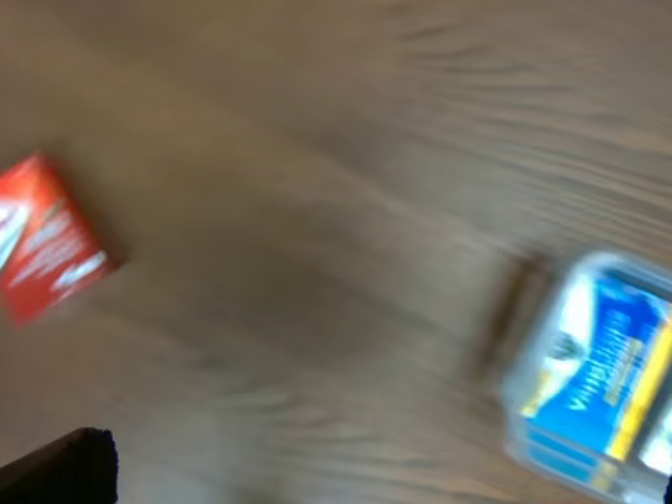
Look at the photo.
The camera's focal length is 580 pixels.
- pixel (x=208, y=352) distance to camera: 42 cm
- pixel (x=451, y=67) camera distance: 40 cm
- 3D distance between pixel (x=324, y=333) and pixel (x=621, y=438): 21 cm
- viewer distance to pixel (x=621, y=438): 37 cm
